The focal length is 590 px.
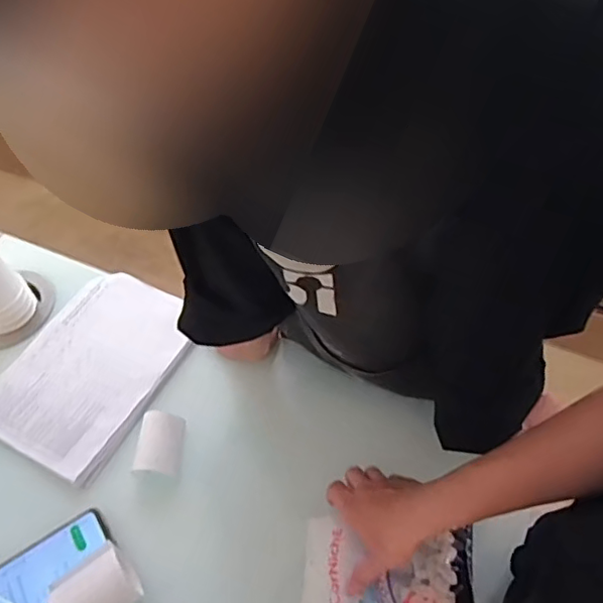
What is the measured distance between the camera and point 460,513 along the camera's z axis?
50.8cm

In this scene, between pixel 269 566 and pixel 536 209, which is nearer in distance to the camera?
pixel 536 209

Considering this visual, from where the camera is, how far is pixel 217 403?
79.0cm

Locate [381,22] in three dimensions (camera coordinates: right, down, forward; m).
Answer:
(0.052, -0.182, 0.389)

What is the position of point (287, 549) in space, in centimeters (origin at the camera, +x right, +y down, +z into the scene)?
(-1.8, 33.0, 77.9)

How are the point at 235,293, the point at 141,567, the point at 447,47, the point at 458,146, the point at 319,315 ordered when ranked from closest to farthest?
the point at 447,47 → the point at 458,146 → the point at 319,315 → the point at 235,293 → the point at 141,567

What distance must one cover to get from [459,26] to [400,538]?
421 mm

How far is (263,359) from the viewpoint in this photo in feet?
2.687

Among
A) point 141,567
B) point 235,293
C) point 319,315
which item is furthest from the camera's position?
point 141,567

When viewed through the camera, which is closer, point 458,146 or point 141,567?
point 458,146

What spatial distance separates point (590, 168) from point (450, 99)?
0.371 ft

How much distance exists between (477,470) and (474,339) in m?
0.117

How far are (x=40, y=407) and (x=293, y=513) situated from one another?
1.208 ft

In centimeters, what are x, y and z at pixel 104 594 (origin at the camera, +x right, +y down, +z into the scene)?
(-20.4, 30.3, 60.8)

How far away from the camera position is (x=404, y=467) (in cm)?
78.6

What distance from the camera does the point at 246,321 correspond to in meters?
0.678

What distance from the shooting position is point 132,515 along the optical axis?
0.727 m

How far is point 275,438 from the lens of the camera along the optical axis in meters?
0.792

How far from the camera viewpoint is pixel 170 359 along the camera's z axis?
813mm

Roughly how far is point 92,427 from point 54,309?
0.228 metres

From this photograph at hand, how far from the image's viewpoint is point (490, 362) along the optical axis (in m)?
0.550

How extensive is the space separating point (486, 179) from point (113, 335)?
0.590m

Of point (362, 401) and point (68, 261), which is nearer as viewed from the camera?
point (362, 401)
